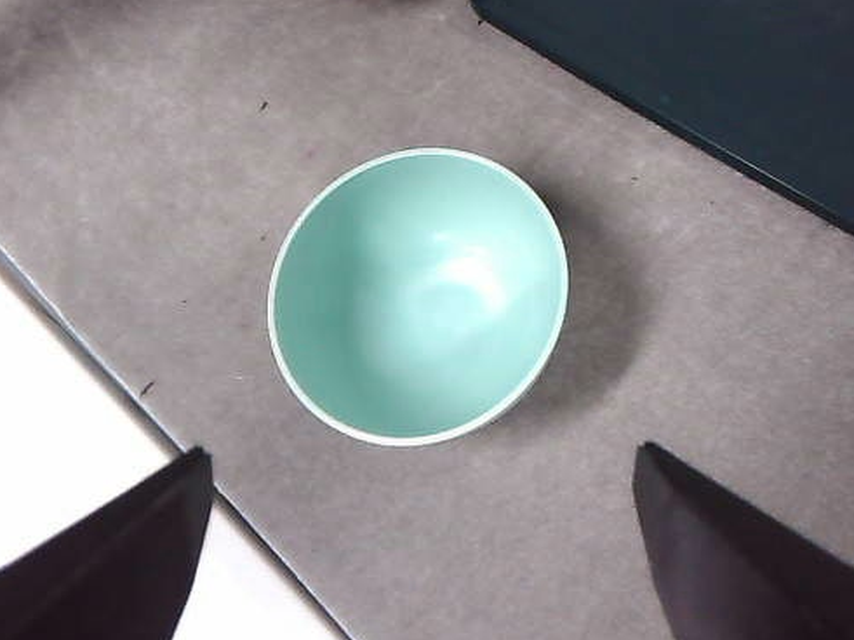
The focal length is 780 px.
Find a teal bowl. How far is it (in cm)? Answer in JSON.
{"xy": [416, 294], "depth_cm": 35.1}
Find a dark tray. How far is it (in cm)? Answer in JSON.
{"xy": [757, 23], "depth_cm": 35.6}
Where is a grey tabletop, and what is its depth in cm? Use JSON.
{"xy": [115, 129], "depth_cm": 43.9}
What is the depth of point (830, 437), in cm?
29.5
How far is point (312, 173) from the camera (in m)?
0.396
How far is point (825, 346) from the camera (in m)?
0.305
